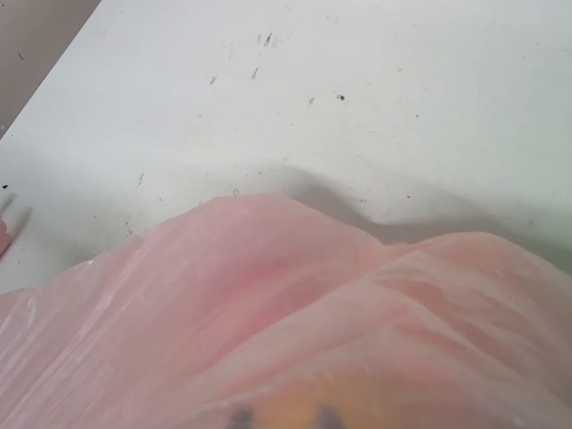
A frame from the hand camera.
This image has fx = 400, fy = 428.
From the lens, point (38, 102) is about 41.1cm away.
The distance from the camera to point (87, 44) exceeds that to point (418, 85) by 12.7cm.
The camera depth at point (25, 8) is 45.4cm.
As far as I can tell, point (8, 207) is 36.2cm from the camera.
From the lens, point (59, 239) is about 33.1cm away.
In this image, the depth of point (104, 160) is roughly 35.4cm.
